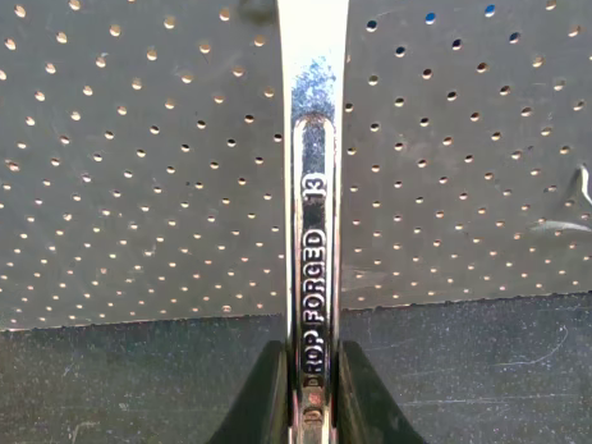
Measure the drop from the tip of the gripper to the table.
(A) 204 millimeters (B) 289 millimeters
(A) 204 millimeters
